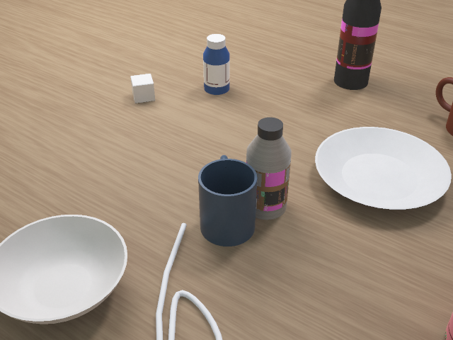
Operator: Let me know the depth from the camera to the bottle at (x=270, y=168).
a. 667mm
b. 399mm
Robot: a
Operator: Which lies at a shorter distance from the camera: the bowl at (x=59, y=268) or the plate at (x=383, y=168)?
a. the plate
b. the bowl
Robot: b
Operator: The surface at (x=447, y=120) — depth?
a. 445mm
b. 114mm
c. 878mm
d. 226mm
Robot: c
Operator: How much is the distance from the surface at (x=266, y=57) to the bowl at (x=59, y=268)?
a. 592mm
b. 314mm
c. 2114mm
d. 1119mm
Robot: a
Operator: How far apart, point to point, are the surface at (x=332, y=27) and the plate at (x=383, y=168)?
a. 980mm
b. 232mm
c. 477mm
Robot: c
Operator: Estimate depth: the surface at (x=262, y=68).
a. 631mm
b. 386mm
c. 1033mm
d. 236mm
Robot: c
